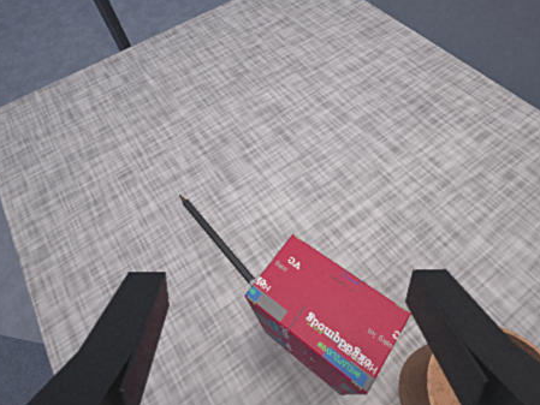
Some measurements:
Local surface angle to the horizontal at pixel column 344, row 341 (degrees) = 0
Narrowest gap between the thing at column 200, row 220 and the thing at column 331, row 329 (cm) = 2.1
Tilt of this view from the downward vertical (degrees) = 28
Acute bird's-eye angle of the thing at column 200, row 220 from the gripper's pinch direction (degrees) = 51
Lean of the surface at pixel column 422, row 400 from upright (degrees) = 1
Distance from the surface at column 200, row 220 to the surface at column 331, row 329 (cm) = 19.4
